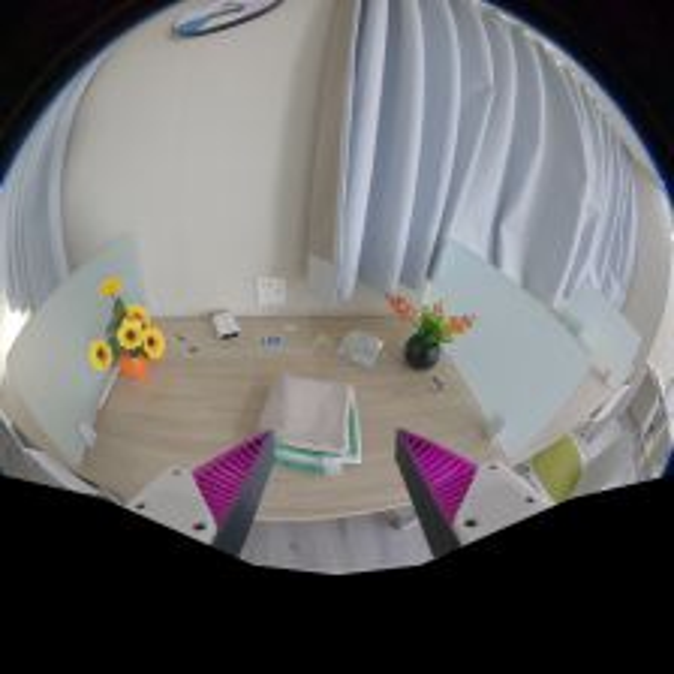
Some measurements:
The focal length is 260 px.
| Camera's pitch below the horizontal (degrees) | 37 |
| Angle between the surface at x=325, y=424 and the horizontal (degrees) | 3 |
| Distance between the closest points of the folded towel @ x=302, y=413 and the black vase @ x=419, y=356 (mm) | 200 |
